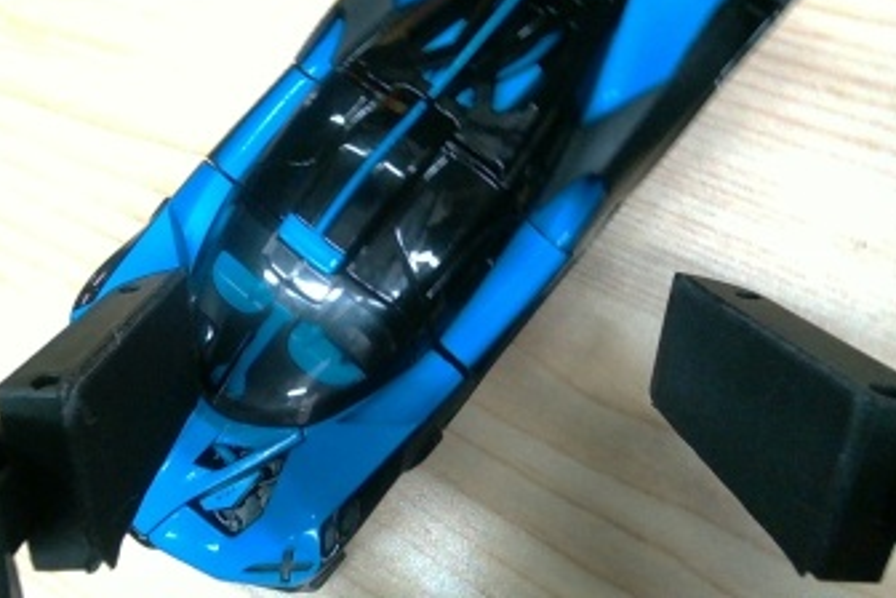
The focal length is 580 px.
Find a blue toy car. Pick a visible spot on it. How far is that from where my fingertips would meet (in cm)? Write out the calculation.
Where the fingertips would meet: at (412, 310), depth ≈ 11.2 cm
Blue toy car: at (377, 225), depth ≈ 9.5 cm
Forward = object depth − fingertip depth = 9.5 − 11.2 = -1.7 cm
Right of the fingertips ≈ -0.7 cm
Down from the fingertips ≈ -1.5 cm
Straight-line distance = √(forward² + right² + down²) = √((-1.7)² + (-0.7)² + (-1.5)²) = 2.4 cm
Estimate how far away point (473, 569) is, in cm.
11.0
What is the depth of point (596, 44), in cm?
9.2
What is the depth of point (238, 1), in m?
0.141
